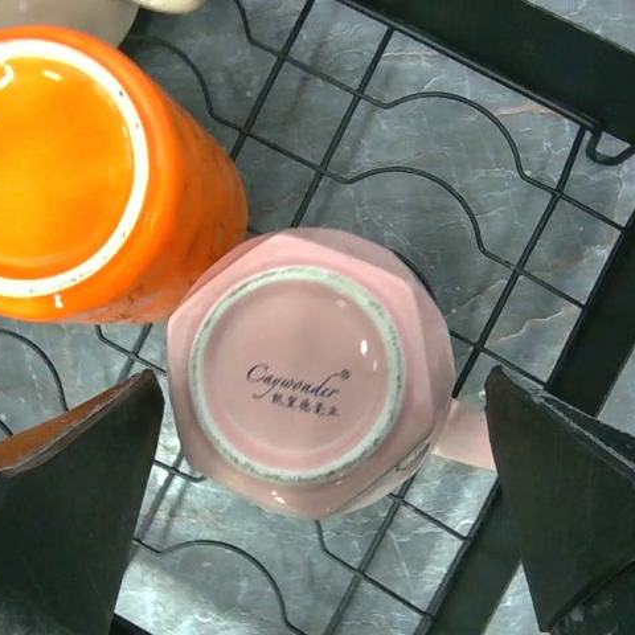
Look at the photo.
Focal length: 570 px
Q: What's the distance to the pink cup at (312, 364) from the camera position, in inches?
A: 4.9 inches
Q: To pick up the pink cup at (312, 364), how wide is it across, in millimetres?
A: 65 millimetres
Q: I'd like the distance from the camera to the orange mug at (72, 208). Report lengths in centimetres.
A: 15.6 centimetres
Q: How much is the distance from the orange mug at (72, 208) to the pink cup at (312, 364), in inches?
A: 3.3 inches
